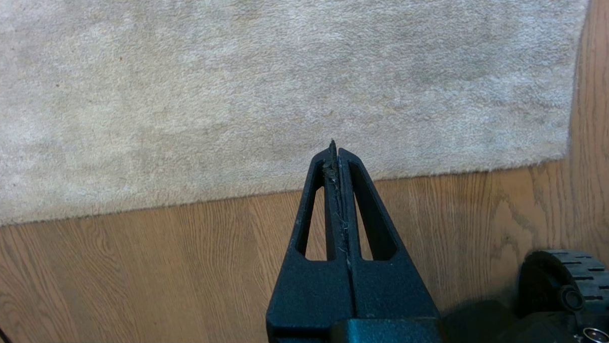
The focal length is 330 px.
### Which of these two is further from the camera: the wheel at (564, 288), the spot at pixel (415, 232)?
spot at pixel (415, 232)

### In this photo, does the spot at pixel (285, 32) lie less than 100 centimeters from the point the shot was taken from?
yep

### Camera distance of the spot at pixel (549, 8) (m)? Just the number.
0.410

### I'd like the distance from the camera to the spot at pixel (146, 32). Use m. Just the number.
0.459

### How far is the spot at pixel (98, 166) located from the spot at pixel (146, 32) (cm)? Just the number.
22.4

